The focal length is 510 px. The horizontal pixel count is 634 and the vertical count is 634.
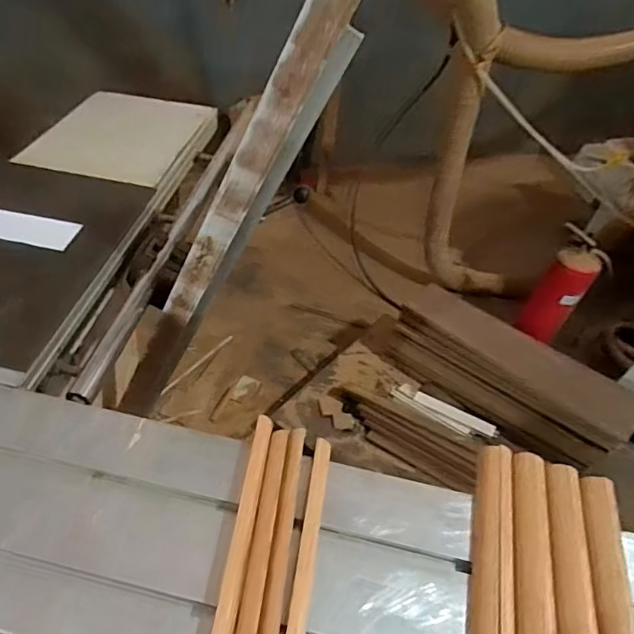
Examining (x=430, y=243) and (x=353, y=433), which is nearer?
(x=353, y=433)

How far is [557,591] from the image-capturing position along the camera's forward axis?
26.95 inches

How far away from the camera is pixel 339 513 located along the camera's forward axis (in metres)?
0.717

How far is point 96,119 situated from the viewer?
1553mm

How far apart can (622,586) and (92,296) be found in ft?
3.230

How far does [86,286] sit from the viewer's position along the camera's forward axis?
38.78 inches

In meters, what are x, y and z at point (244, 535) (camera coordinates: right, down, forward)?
(-0.096, 0.292, 0.646)

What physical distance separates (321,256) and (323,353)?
0.625 metres

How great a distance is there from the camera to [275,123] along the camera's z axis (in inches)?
33.40

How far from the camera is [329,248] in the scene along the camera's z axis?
2652 millimetres

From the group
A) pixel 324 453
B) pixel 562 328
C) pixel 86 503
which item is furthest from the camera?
pixel 562 328

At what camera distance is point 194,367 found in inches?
79.04

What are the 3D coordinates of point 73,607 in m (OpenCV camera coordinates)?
(-0.303, 0.361, 0.557)

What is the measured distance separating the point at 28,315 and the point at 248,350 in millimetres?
1227

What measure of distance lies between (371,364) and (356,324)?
37.9cm

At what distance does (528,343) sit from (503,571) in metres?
1.347

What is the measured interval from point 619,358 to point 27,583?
248.9cm

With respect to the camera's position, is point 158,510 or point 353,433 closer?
point 158,510

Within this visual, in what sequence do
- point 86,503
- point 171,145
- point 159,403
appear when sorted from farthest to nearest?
point 159,403 > point 171,145 > point 86,503

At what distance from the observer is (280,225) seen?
277.4 cm

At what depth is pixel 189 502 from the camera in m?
0.698

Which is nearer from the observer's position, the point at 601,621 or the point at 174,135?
the point at 601,621

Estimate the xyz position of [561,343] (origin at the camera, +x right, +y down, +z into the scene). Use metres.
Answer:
(0.994, 0.136, 2.338)
